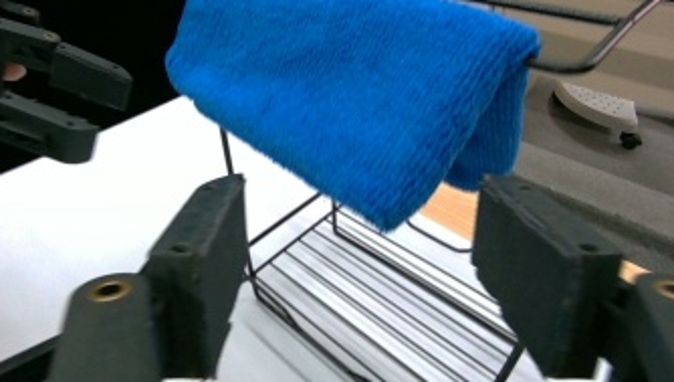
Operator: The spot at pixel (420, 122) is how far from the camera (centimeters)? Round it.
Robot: 13
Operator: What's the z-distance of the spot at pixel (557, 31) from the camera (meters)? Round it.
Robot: 1.27
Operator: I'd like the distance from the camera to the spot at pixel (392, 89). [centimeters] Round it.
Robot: 14
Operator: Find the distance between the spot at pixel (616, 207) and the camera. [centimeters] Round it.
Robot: 138
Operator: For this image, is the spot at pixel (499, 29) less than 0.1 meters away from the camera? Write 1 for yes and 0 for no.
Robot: 0
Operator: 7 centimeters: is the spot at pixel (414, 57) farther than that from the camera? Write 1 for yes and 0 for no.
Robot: 1
